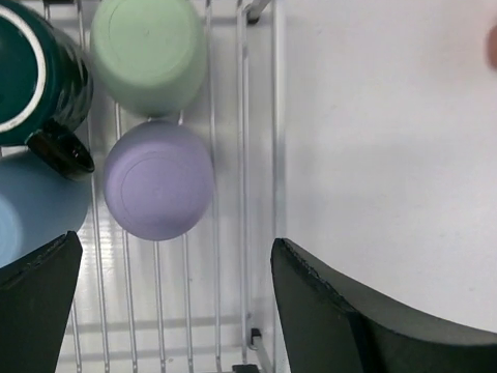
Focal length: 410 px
Q1. If the camera image were flipped horizontally, on which side of the blue cup located at (11, 204) would the lavender cup located at (158, 168) appear, right or left?
(A) left (B) right
A1. (A)

Q2. If a pan meant to centre the lavender cup located at (158, 168) went the wrong way, which edge of the view would the lavender cup located at (158, 168) drift toward, right or left?
(A) right (B) left
A2. (B)

